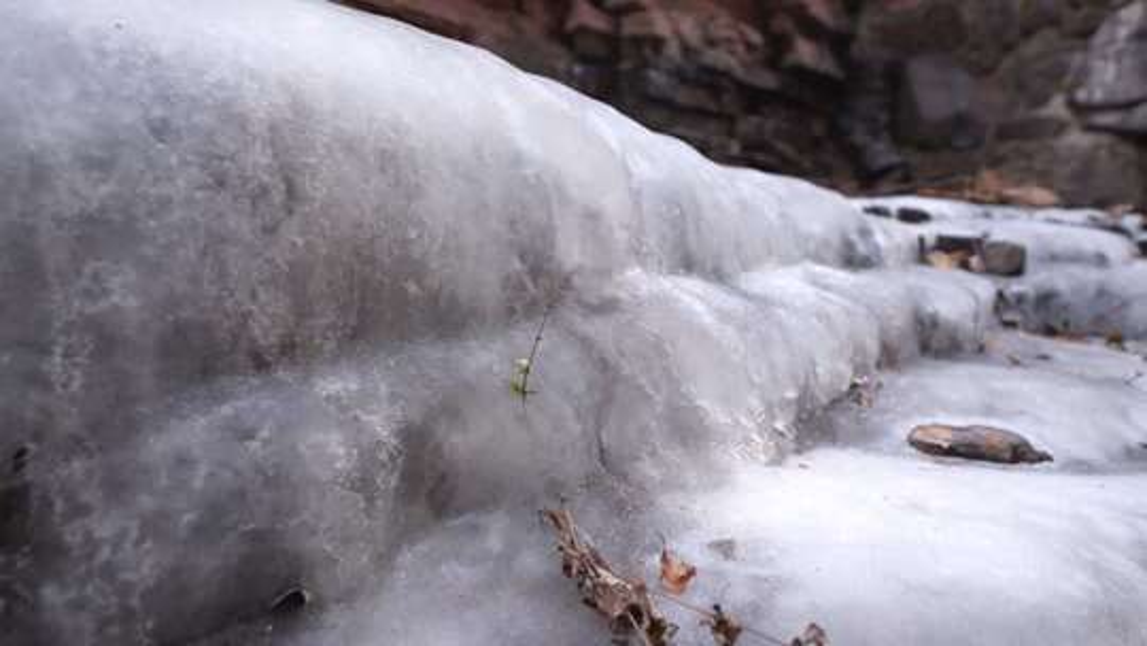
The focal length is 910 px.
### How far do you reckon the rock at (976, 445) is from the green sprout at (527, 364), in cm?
About 39.2 centimeters.

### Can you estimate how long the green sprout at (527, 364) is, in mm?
Maybe 54 millimeters.

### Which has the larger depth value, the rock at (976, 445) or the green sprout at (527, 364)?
The rock is the farther one.

